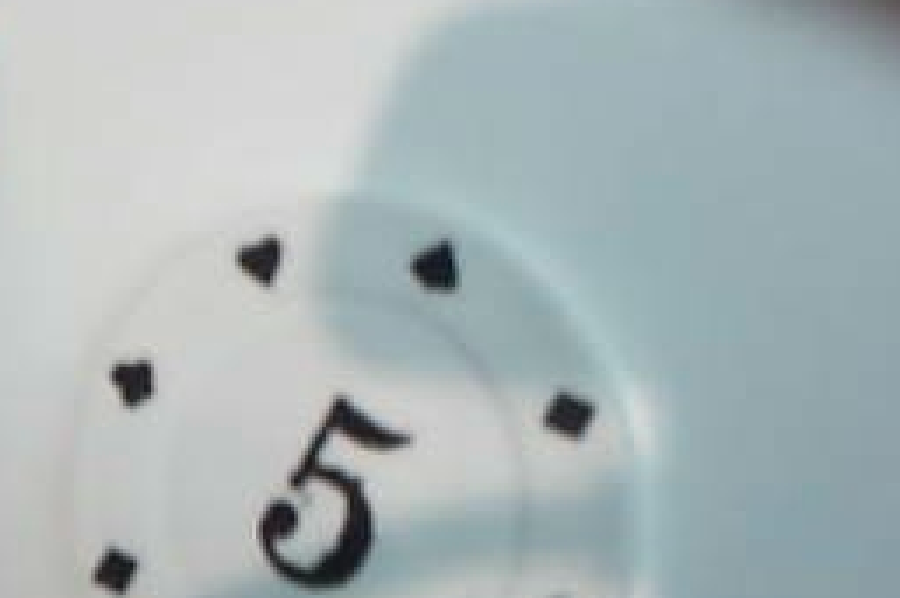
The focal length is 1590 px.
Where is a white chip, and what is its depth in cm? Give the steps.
Position in the image: (355, 445)
Opposite edges: (78, 508), (628, 508)
Apparent span = 628 - 78 = 550 px
Real span ≈ 3.8 cm
Distance = focal length * real span / apparent span = 1590 * 3.8 / 550 = 11.0 cm
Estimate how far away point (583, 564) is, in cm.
9.7
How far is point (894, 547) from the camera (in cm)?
9.1
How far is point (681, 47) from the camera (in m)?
0.100
